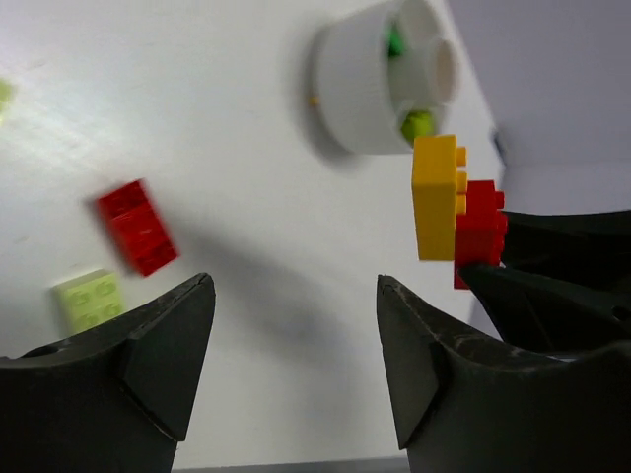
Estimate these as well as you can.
i need the depth for the dish at (357, 91)
Report lengths in centimetres. Answer in a sentence.
From the lens, the dish at (357, 91) is about 34.8 centimetres away.
So how far is the dark green brick at (395, 41) from the lime brick at (418, 124)? Report lengths in centimetres. Answer in a sentence.
distance from the dark green brick at (395, 41) to the lime brick at (418, 124) is roughly 8.5 centimetres
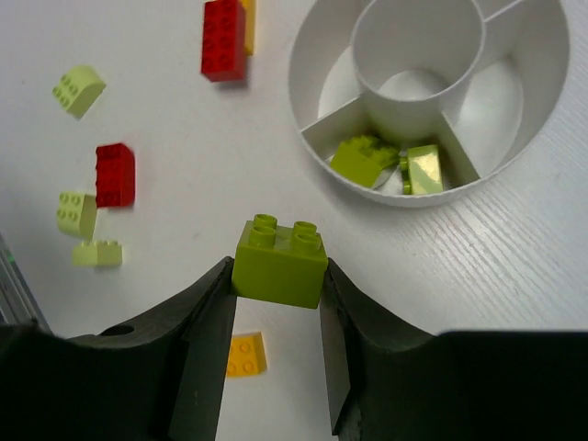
i need the depth for the lime lego at (278, 259)
Report lengths in centimetres. Answer in a sentence.
From the lens, the lime lego at (278, 259) is about 12.2 centimetres away.
So how far is pixel (30, 309) from the lime lego at (278, 259)? Report lengths in centimetres. Answer in a sentence.
distance from pixel (30, 309) to the lime lego at (278, 259) is roughly 41.7 centimetres
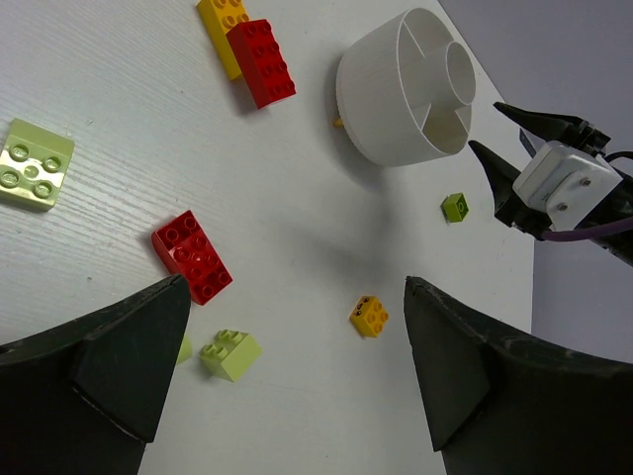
i need the depth for pixel (599, 117)
Report lengths in centimetres. Tell me briefly.
From the lens, pixel (599, 117) is about 77.0 centimetres away.
So how far is the red brick at (193, 255) from the orange brick at (368, 315)? Report lengths in centimetres. Answer in a sentence.
distance from the red brick at (193, 255) to the orange brick at (368, 315) is roughly 20.6 centimetres
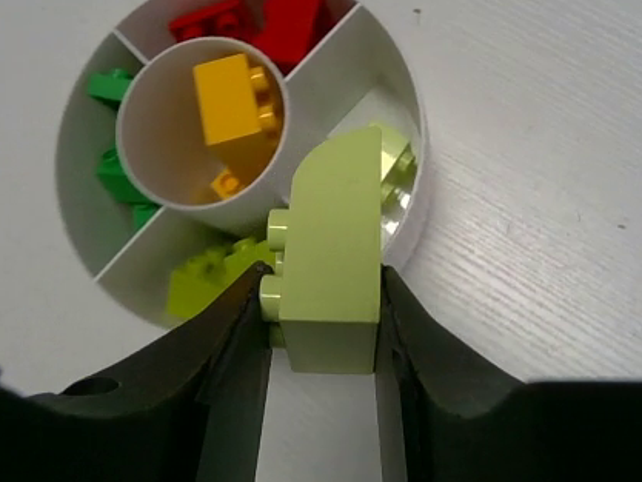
i need the depth for the red bricks at (293, 25)
Report lengths in centimetres. Answer in a sentence.
From the lens, the red bricks at (293, 25) are about 23.2 centimetres away.
So how far is the orange-yellow brick at (230, 100) from pixel (458, 387)? Report lengths in centimetres. Answer in a sentence.
distance from the orange-yellow brick at (230, 100) to pixel (458, 387) is roughly 15.5 centimetres
